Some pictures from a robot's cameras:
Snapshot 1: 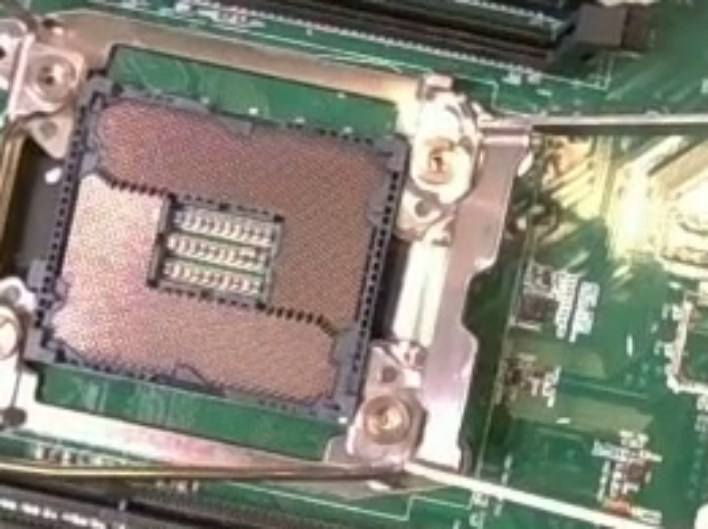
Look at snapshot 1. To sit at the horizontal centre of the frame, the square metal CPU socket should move right.
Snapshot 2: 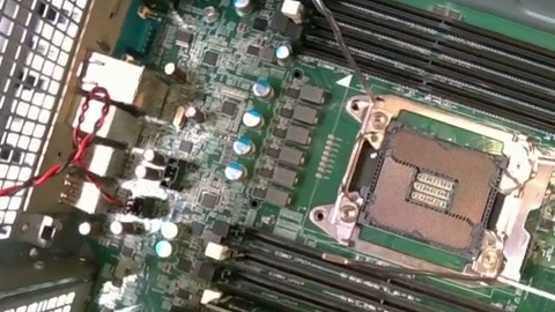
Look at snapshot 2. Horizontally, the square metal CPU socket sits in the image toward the right.
